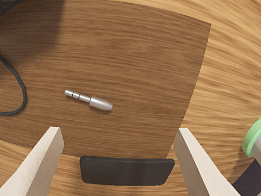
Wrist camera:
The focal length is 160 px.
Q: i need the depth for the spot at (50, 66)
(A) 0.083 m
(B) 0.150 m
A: B
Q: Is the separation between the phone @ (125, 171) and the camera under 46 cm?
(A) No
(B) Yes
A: B
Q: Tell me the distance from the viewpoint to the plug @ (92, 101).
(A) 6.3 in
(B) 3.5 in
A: A
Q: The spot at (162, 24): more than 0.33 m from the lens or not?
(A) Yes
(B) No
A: B
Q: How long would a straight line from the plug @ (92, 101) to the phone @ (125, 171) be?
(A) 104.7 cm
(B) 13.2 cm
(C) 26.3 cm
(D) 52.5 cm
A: B
